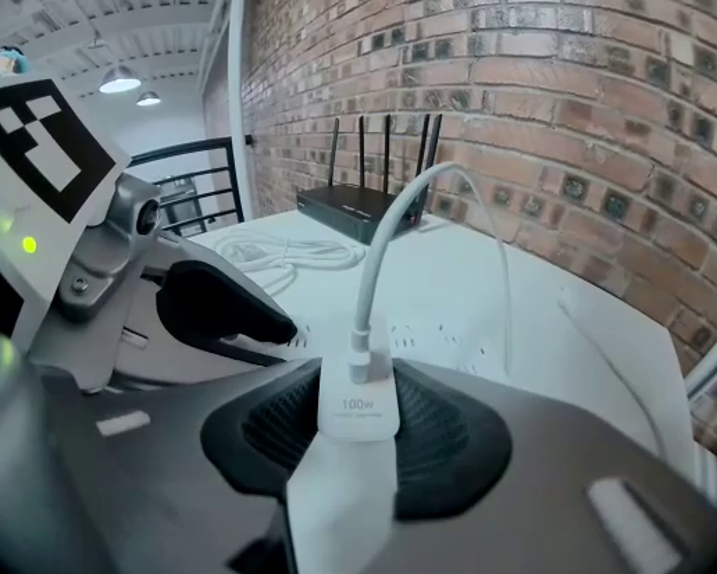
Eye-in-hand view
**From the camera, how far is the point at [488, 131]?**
29.8 cm

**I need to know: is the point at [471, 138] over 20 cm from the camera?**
yes

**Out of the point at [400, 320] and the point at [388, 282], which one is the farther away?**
the point at [388, 282]

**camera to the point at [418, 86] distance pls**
34.3 cm

